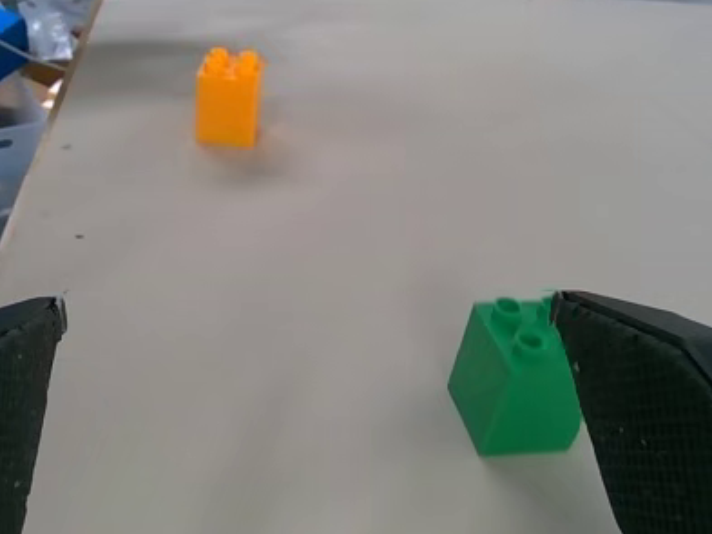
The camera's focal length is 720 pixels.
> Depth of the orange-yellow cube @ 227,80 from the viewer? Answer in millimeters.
In this image, the depth of the orange-yellow cube @ 227,80 is roughly 351 millimeters.
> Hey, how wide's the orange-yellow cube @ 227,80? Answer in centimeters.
A gripper closing on the orange-yellow cube @ 227,80 needs an opening of about 3.2 centimeters.
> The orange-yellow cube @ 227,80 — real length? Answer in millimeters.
The true length of the orange-yellow cube @ 227,80, not its pixel size, is 45 millimeters.
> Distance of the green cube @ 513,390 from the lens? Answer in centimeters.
Along the camera's viewing axis, the green cube @ 513,390 is 19.9 centimeters out.
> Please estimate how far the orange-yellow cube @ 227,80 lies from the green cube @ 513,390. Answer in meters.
The distance of the orange-yellow cube @ 227,80 from the green cube @ 513,390 is about 0.217 meters.
